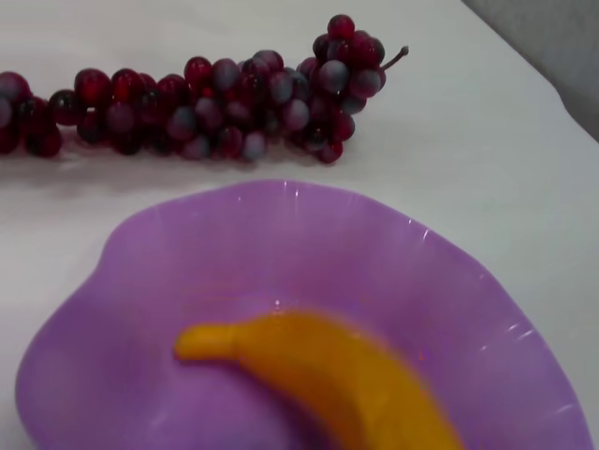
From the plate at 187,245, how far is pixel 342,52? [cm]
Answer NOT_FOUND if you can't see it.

16.1 cm

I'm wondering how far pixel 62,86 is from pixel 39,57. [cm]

3.7 cm

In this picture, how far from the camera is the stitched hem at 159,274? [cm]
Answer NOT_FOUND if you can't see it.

NOT_FOUND

